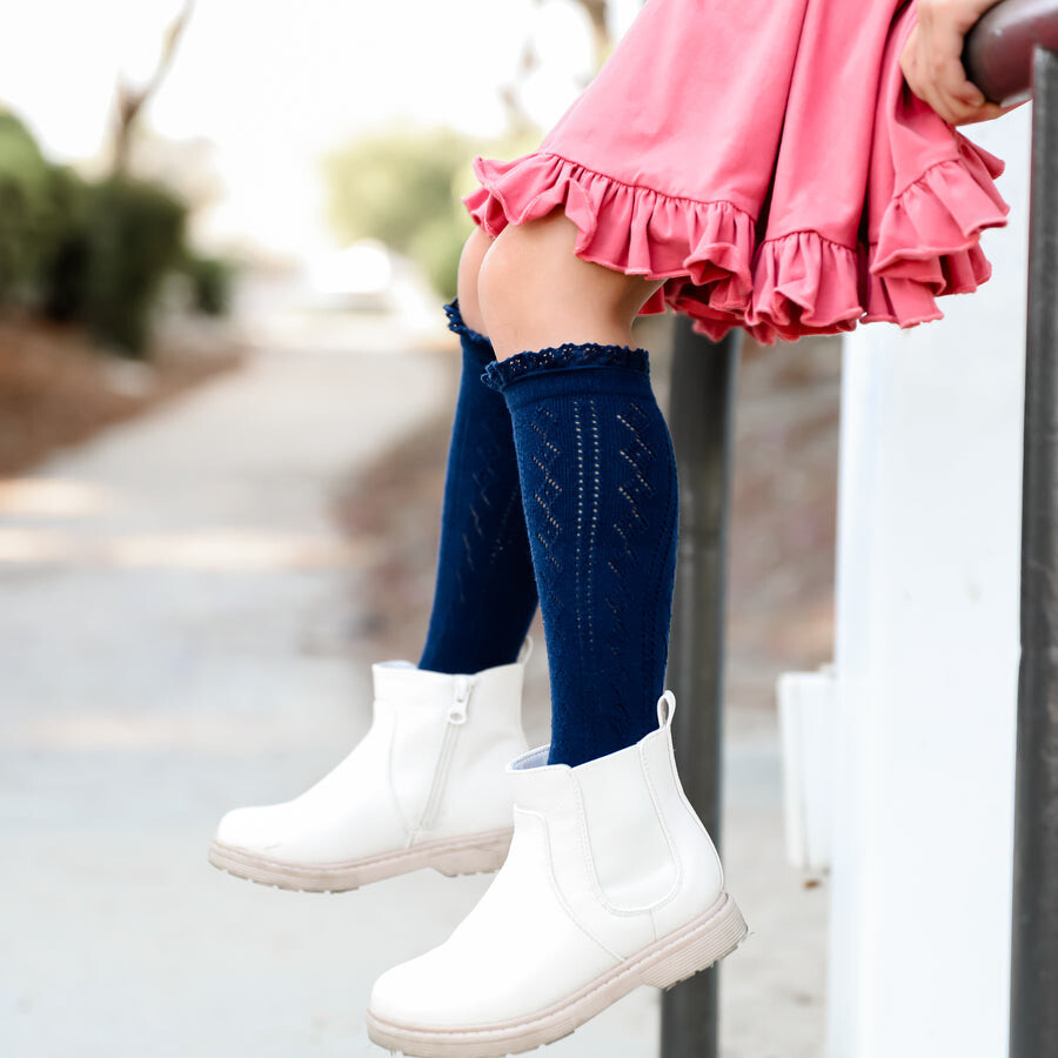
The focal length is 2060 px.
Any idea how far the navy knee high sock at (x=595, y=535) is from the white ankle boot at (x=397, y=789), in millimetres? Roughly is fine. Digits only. 238
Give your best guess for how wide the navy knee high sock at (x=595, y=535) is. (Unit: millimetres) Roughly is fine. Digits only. 74
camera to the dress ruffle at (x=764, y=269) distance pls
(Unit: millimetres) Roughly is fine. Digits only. 1060
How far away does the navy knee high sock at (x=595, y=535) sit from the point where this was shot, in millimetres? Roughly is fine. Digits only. 1070
